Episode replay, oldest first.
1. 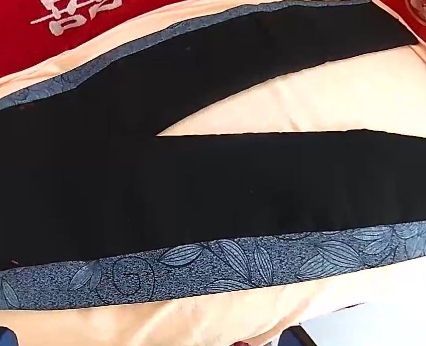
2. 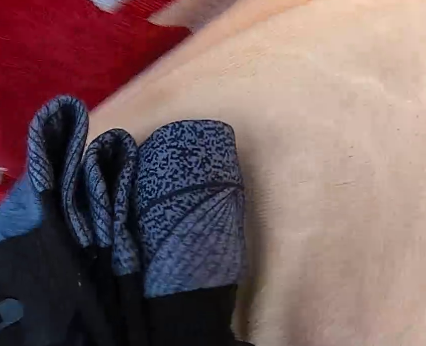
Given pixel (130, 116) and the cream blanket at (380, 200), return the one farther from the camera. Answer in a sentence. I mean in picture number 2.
Pixel (130, 116) is farther.
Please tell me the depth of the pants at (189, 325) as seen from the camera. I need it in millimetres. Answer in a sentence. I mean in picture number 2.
The camera is 89 mm from the pants at (189, 325).
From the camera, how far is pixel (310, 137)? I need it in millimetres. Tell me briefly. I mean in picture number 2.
About 113 mm.
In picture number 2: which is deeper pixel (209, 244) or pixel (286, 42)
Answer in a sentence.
Pixel (286, 42) is further.
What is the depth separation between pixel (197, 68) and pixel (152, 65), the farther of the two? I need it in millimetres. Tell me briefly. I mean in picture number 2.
Around 23 mm deeper.
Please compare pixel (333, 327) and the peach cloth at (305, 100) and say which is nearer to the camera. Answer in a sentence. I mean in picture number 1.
It looks like the peach cloth at (305, 100) is nearer.
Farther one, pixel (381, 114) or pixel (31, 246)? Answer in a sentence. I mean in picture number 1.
Pixel (381, 114) is more distant.
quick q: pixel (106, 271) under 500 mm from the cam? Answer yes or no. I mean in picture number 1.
Yes
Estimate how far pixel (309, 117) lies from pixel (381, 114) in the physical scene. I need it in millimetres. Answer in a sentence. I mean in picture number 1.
It's about 117 mm.
